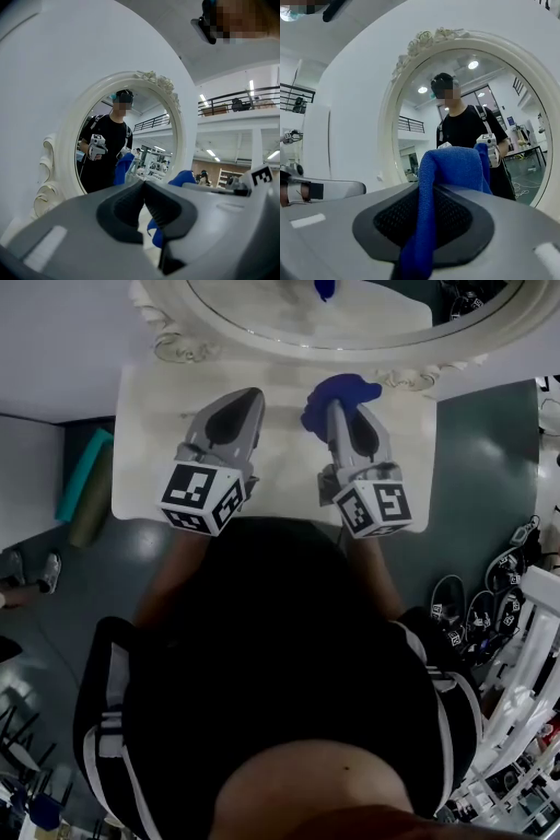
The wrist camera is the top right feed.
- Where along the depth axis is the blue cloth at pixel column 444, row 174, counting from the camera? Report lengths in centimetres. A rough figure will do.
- 11 centimetres
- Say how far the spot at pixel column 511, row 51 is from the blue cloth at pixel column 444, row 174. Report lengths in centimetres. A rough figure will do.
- 30 centimetres
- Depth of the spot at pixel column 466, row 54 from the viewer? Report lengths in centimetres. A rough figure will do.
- 27 centimetres
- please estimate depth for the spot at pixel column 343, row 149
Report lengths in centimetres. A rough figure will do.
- 71 centimetres
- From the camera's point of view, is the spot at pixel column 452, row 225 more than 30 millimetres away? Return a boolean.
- true
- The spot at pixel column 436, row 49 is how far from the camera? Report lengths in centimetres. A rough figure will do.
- 29 centimetres
